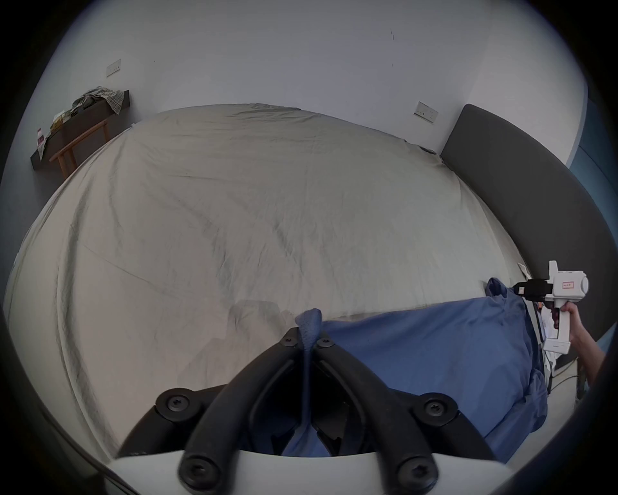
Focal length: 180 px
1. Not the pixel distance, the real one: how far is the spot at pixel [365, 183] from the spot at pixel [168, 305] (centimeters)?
42.4cm
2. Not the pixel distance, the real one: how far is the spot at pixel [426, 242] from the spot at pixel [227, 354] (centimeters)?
36.0cm
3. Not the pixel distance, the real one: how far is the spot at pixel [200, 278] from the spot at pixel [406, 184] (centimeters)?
52.5cm
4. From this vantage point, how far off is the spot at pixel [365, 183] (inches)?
15.4in
